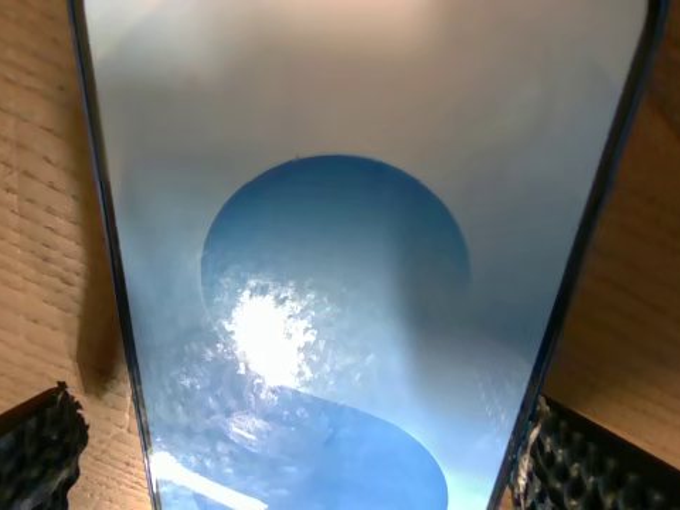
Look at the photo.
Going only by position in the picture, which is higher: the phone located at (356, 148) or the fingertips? In the picture, the phone located at (356, 148) appears higher than the fingertips.
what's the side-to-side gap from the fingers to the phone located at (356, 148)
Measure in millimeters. From here, 11 millimeters right.
